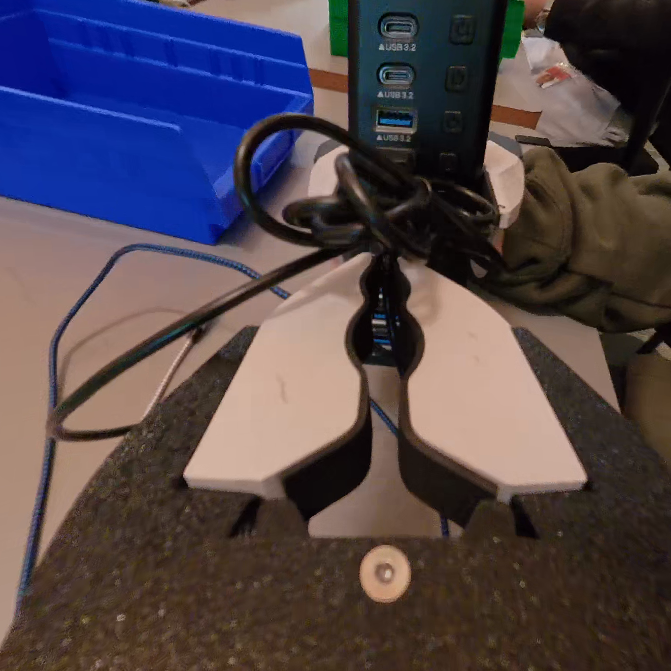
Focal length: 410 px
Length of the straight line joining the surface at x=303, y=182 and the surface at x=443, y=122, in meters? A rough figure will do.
0.28m

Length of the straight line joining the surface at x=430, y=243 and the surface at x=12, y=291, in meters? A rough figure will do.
0.30m

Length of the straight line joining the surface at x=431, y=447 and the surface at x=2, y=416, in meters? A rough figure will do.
0.26m

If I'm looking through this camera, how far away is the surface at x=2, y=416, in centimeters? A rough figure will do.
25cm

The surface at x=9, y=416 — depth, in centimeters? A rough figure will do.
25cm

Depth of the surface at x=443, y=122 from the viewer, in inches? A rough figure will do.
5in

